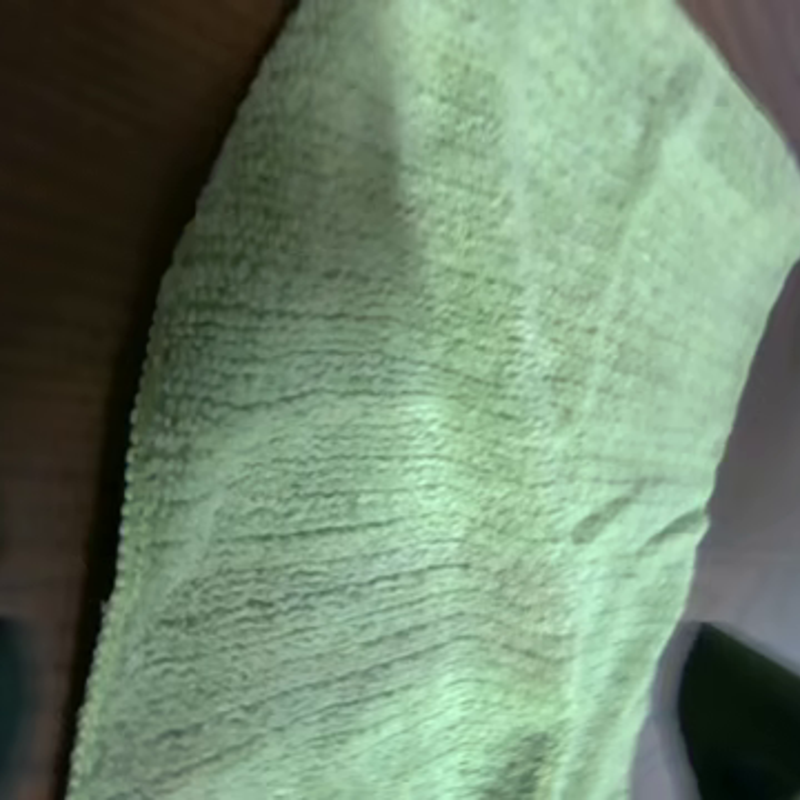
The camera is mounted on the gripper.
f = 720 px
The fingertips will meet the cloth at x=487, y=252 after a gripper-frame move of 1 inch right, 1 inch up and 3 inches forward.
